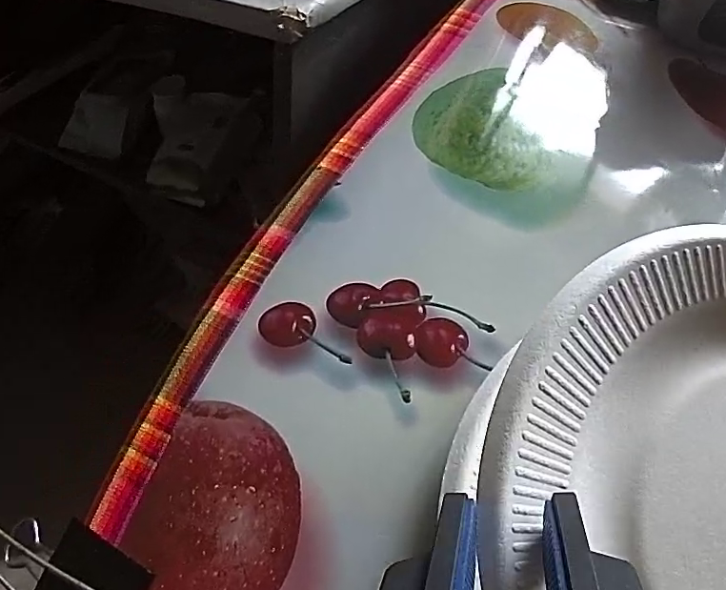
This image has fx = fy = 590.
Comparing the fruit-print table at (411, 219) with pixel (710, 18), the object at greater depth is pixel (710, 18).
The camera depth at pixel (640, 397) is 138 mm.
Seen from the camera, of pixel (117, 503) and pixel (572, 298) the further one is pixel (117, 503).
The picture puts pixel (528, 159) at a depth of 249 mm.
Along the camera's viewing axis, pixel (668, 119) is 285 mm out.
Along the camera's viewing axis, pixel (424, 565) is 93 mm out.
